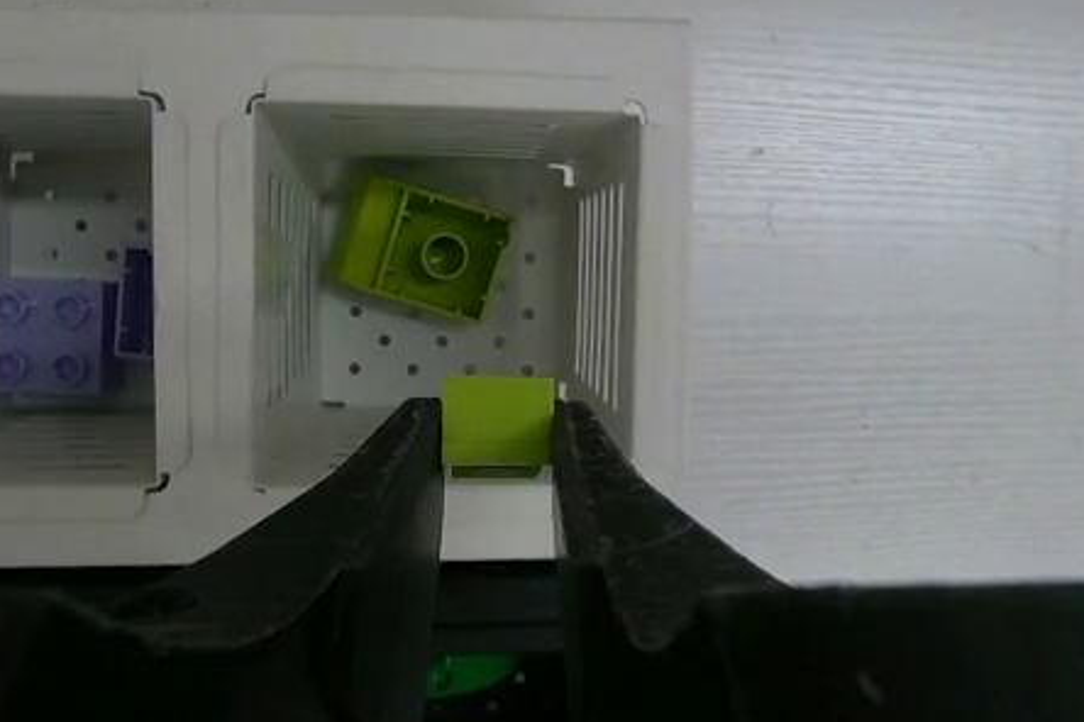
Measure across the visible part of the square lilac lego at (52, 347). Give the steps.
Actual size: about 3.2 cm
Opposite edges: (52, 279), (52, 393)
Size in pixels = 393 - 279 = 114 px
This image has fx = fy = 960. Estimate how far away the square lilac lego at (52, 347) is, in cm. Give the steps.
Depth = focal length * actual size / size in pixels = 960 * 3.2 / 114 = 26.9 cm
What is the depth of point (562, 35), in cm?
18.5
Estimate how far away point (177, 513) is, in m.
0.183
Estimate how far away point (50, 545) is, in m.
0.182
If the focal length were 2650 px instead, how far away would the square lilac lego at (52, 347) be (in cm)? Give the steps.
Depth = focal length * actual size / size in pixels = 2650 * 3.2 / 114 = 74.4 cm
